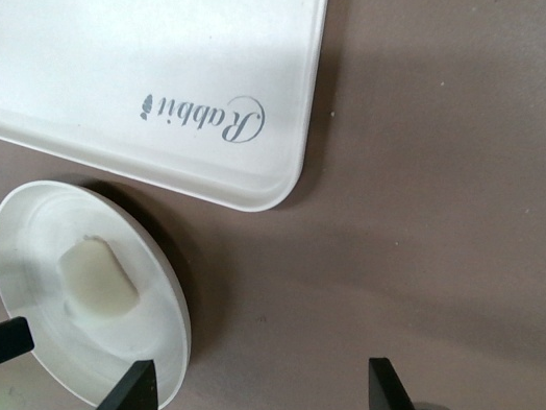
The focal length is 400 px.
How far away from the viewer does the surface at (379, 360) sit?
14 cm
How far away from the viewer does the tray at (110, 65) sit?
27 cm
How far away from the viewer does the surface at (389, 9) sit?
19 cm
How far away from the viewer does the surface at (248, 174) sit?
24 cm
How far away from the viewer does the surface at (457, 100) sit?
18 cm
